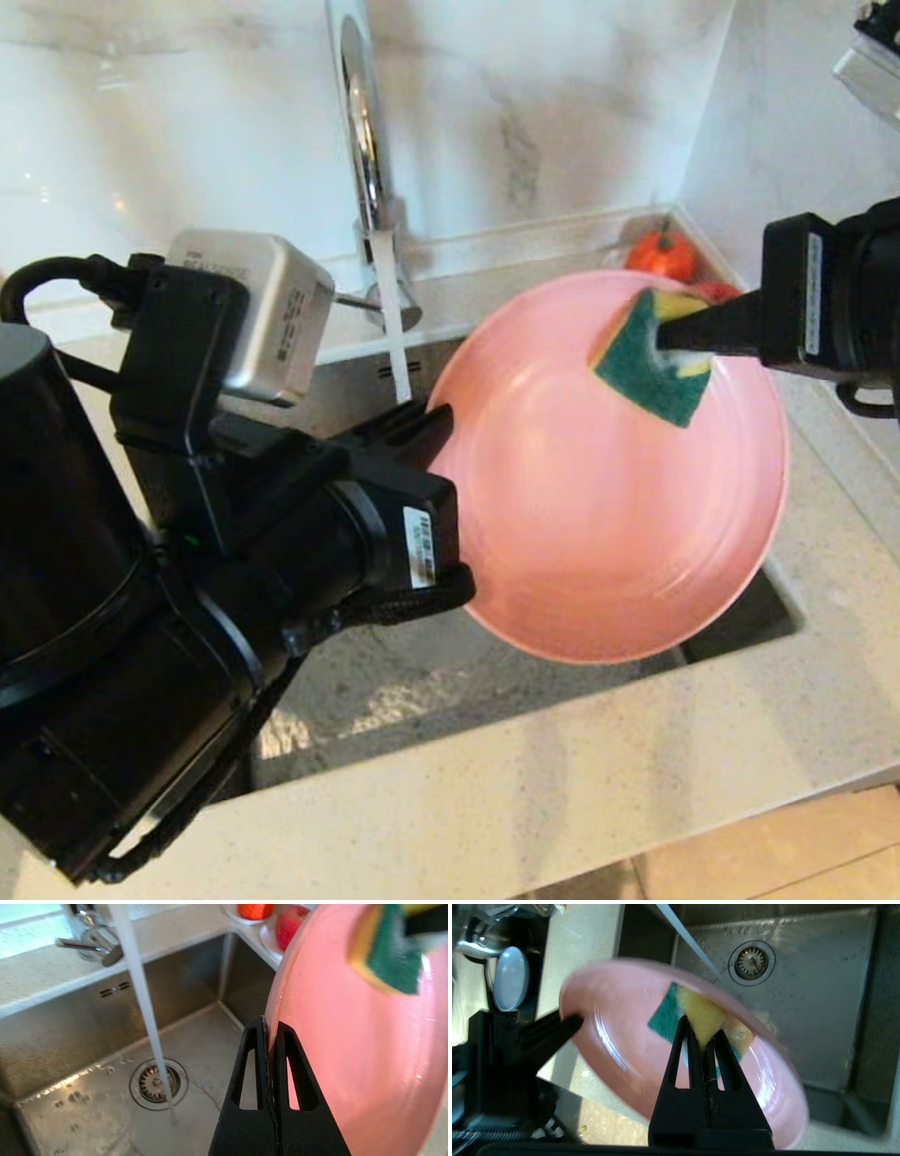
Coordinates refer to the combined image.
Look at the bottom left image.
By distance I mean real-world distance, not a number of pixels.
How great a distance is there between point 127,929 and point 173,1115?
38.6cm

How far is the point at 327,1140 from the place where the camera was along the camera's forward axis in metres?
0.076

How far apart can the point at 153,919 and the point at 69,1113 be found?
396mm

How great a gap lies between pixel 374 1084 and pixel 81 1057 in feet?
1.636

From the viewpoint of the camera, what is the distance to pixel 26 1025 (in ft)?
1.388

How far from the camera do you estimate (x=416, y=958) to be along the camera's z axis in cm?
17.6

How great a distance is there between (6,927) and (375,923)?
1.558ft

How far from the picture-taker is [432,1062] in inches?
8.07

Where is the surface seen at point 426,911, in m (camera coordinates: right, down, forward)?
(0.128, -0.075, 0.167)

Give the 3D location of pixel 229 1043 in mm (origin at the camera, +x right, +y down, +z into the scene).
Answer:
(14, 32, 628)

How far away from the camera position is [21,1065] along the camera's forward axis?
1.518 ft

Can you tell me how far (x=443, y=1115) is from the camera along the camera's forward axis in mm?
375

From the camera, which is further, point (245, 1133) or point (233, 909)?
point (233, 909)

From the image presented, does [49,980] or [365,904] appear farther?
[49,980]

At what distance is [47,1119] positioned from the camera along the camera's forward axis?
51.0 centimetres

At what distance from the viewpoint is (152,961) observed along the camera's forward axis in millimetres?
491
